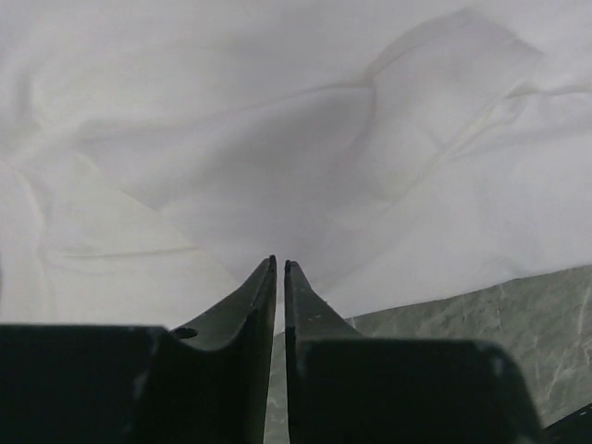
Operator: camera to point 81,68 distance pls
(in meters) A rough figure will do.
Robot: Roughly 0.16 meters from the viewpoint.
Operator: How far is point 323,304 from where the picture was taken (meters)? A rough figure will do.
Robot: Its depth is about 0.10 meters.
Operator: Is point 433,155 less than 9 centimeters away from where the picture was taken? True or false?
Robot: False
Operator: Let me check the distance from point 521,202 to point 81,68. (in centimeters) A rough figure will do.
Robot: Estimated: 25 centimeters.
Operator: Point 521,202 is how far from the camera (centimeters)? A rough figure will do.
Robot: It's roughly 22 centimeters from the lens.
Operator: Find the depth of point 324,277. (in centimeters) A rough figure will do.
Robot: Roughly 22 centimeters from the viewpoint.
